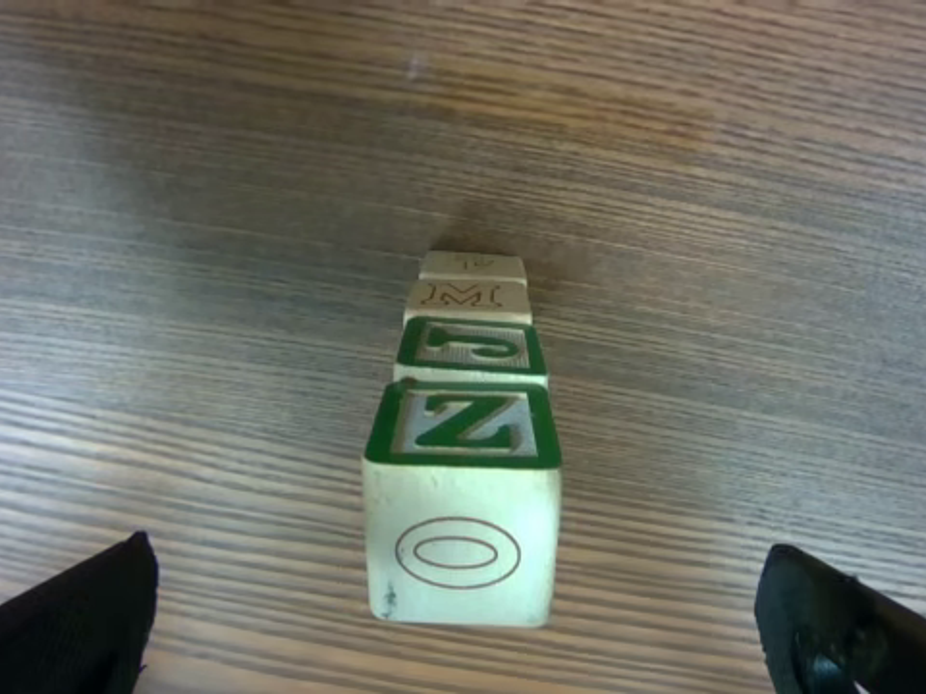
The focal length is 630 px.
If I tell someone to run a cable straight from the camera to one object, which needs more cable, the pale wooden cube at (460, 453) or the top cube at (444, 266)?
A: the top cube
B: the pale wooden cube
A
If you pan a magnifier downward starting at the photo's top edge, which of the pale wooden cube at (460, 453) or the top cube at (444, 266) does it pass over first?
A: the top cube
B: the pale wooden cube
A
